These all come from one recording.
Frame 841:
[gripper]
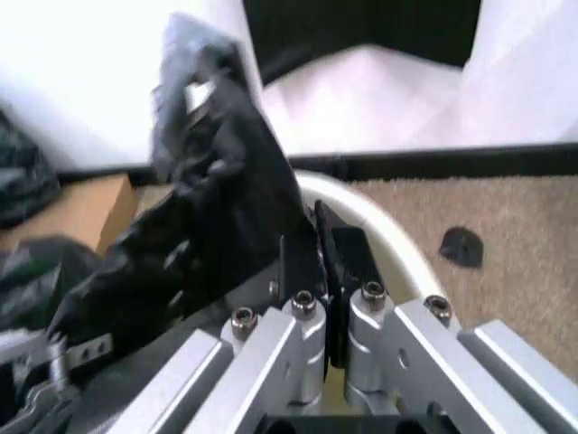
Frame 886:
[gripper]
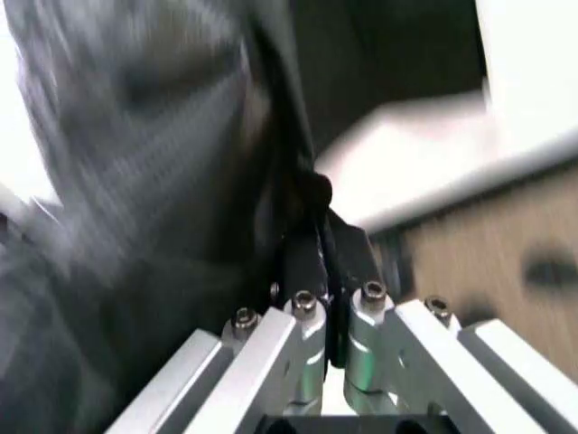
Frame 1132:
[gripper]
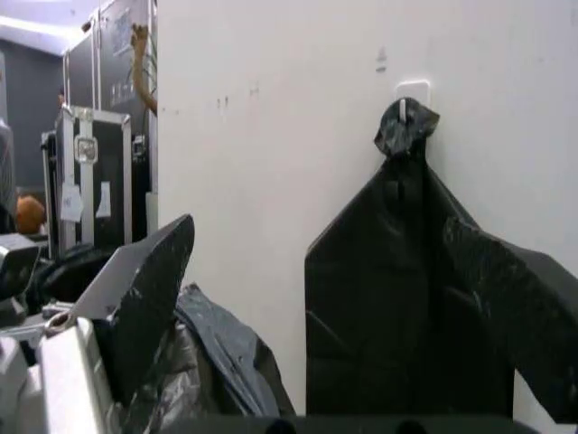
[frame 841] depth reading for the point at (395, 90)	46.8cm
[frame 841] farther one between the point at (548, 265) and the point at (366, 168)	The point at (366, 168)
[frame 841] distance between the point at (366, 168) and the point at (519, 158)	25.3cm
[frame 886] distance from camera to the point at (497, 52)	39.9cm
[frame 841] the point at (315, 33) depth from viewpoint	41.4cm
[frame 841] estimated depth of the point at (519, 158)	49.3cm
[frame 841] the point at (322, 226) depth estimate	12.3cm
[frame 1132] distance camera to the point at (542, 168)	33.1cm
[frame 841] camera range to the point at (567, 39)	37.9cm
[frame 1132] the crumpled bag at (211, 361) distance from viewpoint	19.8cm
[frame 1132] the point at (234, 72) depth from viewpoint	67.2cm
